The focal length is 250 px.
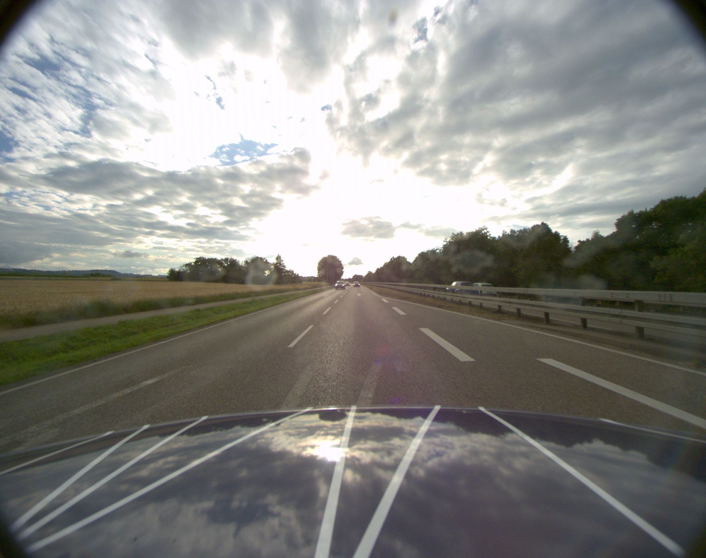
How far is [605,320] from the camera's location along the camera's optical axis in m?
5.97

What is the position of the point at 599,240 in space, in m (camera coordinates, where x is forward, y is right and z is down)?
(30.20, 29.85, -5.02)

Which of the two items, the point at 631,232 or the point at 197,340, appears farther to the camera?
the point at 631,232

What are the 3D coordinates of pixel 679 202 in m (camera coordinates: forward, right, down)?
(26.89, 35.33, -8.65)

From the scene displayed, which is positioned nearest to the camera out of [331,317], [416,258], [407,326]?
[407,326]

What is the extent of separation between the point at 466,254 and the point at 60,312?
4164 cm

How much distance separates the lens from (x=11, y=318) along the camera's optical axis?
10.8m

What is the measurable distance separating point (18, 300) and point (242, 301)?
47.6 ft

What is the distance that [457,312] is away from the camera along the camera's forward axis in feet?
38.8

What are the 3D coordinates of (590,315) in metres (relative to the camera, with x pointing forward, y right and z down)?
(6.23, 5.93, 0.84)

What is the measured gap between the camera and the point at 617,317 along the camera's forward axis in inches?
220

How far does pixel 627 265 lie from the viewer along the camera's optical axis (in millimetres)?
31260

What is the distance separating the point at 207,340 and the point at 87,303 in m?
13.3

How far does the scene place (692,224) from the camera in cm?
2583

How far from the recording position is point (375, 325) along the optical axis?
29.7ft

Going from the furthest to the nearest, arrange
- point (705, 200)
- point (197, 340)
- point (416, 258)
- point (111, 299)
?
point (416, 258) > point (705, 200) > point (111, 299) > point (197, 340)

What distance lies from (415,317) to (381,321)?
5.80 feet

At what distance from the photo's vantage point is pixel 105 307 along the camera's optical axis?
14447 mm

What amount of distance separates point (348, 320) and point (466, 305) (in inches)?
336

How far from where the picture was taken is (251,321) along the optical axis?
10.9m

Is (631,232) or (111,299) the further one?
(631,232)

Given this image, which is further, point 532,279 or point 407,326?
point 532,279

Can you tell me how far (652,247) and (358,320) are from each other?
38.4 m
